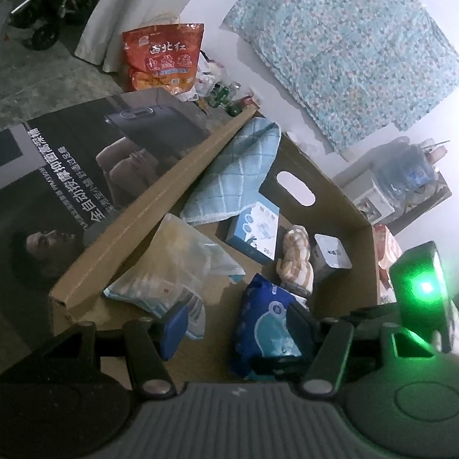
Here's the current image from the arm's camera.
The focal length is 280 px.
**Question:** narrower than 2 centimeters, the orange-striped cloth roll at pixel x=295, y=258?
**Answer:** No.

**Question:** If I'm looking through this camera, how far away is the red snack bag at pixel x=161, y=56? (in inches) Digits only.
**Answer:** 40.8

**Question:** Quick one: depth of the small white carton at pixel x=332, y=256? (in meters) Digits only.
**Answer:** 0.392

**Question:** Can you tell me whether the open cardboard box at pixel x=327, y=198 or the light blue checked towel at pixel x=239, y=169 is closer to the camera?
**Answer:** light blue checked towel

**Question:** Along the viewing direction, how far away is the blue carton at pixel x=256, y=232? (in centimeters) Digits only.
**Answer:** 37.3

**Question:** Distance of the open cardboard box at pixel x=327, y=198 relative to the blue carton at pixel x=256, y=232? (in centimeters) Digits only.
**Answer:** 14.3

